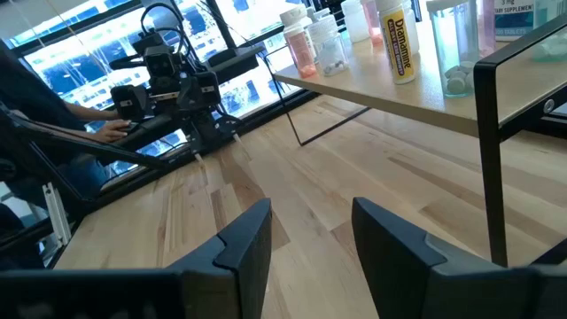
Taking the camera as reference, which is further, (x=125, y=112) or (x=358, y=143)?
(x=125, y=112)

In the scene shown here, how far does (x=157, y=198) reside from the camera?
604 mm

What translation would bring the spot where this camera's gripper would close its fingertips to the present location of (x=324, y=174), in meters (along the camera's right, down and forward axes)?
(0.044, 0.003, 0.334)

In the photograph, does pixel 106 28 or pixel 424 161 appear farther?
pixel 106 28

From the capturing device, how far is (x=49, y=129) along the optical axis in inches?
24.08

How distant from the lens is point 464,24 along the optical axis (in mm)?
169

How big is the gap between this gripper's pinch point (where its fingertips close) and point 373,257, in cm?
3.0

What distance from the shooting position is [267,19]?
1518 mm

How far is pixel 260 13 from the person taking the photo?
150.3 centimetres

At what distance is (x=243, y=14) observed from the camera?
1.492 m

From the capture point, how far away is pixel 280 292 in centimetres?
29.0

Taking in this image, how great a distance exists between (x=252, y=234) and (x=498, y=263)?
19.7 cm

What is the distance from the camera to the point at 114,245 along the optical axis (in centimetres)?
50.3

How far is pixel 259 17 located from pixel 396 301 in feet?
5.414

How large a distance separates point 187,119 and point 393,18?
22.62 inches

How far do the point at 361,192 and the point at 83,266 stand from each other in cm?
47.8

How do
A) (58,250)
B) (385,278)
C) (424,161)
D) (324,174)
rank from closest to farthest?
1. (385,278)
2. (424,161)
3. (324,174)
4. (58,250)

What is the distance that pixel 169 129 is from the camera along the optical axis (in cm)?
68.4

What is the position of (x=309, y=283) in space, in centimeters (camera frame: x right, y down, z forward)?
(2.0, 12.4, 28.7)

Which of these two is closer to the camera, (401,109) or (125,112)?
(401,109)

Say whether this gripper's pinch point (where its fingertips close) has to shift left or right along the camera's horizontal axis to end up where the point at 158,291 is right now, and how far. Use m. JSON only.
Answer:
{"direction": "left", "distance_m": 0.027}

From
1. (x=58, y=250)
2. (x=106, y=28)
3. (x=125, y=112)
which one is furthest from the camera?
(x=106, y=28)

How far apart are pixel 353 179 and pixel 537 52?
24.8cm

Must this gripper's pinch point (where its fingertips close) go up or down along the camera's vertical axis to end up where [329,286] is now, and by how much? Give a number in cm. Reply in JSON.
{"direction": "down", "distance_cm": 10.3}

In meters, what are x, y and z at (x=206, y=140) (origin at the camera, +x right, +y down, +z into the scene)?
(-0.205, -0.049, 0.710)

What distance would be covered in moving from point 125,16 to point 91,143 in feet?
4.756

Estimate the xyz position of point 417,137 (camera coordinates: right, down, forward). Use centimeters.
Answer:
(19.4, -3.4, 43.2)
